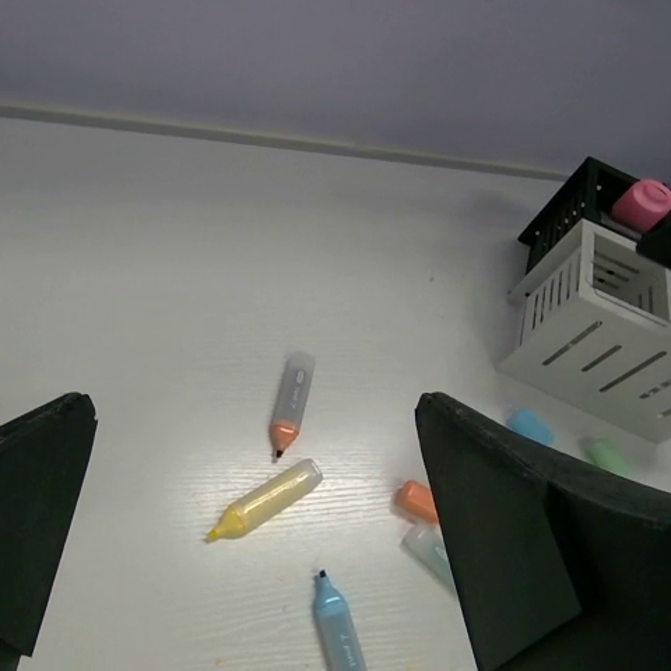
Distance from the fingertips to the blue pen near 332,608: 29.7 centimetres.
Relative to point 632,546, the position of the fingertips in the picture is higher.
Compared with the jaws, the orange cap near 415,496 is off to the right.
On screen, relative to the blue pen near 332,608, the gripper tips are higher.
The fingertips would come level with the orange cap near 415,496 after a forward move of 10.1 centimetres.
